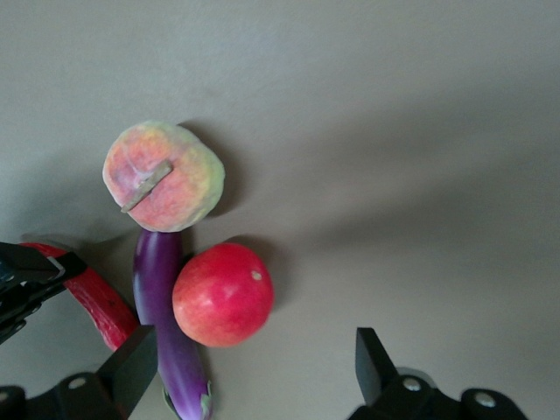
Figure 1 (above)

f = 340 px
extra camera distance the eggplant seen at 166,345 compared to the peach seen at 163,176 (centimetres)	7.7
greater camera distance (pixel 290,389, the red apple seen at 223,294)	pixel 290,389
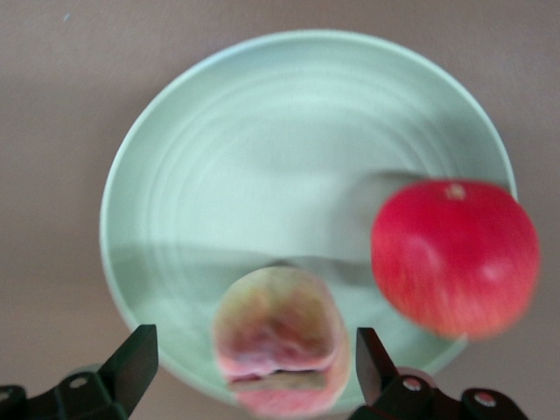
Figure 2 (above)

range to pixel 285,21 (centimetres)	17.1
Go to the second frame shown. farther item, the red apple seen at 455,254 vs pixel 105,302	pixel 105,302
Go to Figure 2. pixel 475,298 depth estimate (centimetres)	14.3
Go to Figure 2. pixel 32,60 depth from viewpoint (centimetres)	17.5
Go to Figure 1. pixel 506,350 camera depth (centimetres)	29.8
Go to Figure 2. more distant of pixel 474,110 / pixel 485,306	pixel 474,110
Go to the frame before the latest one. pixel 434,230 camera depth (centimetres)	27.1
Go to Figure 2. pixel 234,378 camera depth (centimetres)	16.2
